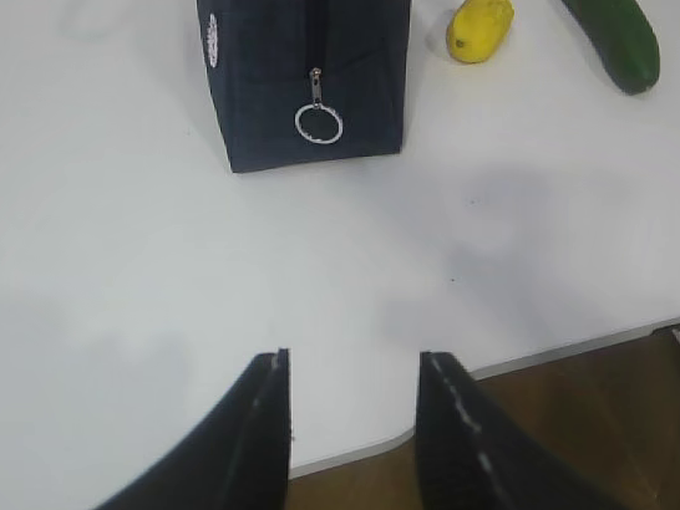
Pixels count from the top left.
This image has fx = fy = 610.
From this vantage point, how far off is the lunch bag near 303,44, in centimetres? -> 33.6
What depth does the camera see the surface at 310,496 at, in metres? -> 0.327
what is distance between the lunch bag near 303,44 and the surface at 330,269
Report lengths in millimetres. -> 136
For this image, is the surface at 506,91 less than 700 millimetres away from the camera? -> Yes
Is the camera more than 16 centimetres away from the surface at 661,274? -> Yes
